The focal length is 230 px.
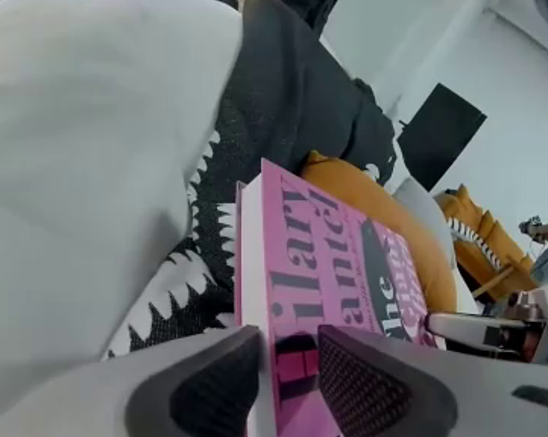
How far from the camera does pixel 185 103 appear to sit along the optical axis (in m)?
0.22

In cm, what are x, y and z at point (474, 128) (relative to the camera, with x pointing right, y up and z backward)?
(126.7, 57.8, -110.1)

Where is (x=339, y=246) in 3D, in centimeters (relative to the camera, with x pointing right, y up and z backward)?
(4.0, -1.7, -13.7)

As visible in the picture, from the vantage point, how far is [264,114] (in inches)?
11.50

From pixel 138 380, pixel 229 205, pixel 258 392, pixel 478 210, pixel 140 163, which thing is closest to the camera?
pixel 138 380

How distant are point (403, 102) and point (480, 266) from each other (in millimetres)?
1526

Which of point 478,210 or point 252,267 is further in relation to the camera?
point 478,210

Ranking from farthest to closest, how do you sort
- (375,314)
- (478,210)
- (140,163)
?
(478,210) > (140,163) > (375,314)

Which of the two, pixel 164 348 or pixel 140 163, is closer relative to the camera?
pixel 164 348

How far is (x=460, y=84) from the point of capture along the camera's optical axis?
170.9 centimetres

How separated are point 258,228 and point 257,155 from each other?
0.665 ft

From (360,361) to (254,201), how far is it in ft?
0.29

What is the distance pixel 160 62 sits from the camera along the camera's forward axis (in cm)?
19.1

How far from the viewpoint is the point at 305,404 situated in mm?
91

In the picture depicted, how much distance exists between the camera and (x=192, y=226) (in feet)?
0.80

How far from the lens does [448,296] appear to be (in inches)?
12.00

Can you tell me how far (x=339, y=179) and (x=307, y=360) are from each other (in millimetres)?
269

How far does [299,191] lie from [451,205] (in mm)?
2134

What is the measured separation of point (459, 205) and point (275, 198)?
2188 mm

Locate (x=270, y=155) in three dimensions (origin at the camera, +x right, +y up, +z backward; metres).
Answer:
(-0.005, 0.087, -0.308)

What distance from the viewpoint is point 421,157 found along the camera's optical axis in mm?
1410

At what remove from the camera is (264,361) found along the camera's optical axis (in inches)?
3.68

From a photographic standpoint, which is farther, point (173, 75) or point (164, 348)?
point (173, 75)
